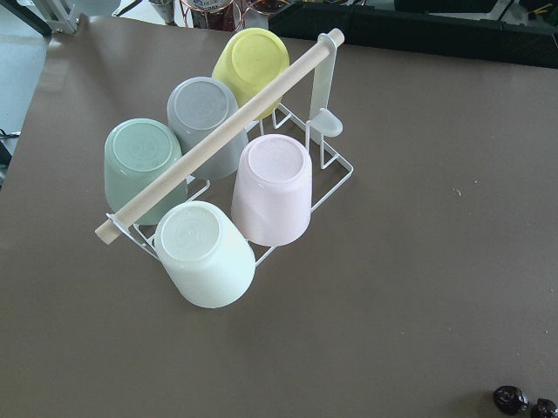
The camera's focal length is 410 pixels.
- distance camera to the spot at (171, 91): 20.3 inches
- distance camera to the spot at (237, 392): 16.3 inches
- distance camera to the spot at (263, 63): 13.6 inches
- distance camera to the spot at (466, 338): 17.0 inches
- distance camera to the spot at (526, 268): 17.9 inches
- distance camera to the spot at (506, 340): 17.0 inches
